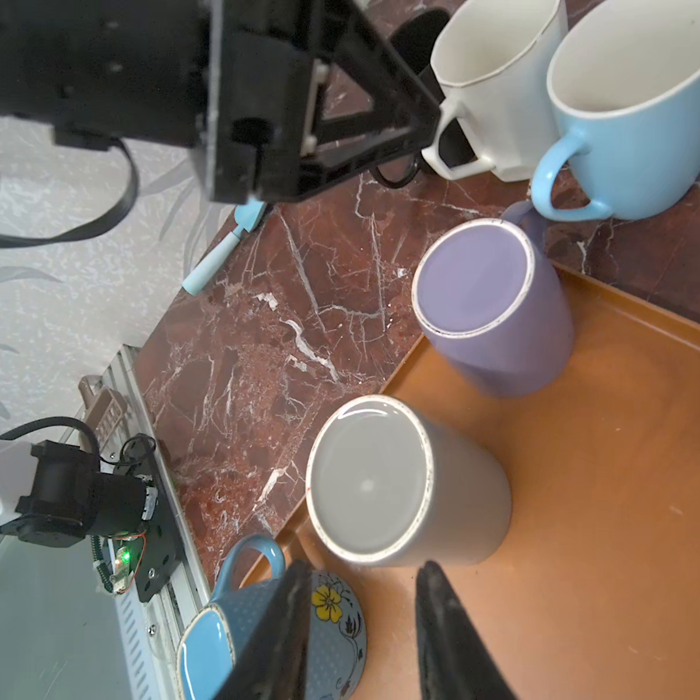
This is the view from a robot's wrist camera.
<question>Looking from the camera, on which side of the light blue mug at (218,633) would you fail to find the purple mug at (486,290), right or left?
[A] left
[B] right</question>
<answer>[A] left</answer>
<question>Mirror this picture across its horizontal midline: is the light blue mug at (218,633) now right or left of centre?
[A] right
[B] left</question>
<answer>[B] left</answer>
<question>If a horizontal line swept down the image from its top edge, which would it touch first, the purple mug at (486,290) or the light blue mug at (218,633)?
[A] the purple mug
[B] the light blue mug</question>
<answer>[A] the purple mug</answer>
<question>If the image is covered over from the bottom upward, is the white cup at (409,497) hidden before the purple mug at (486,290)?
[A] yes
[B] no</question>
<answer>[A] yes</answer>
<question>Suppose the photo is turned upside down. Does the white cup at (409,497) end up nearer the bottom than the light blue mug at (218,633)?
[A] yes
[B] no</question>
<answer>[A] yes</answer>
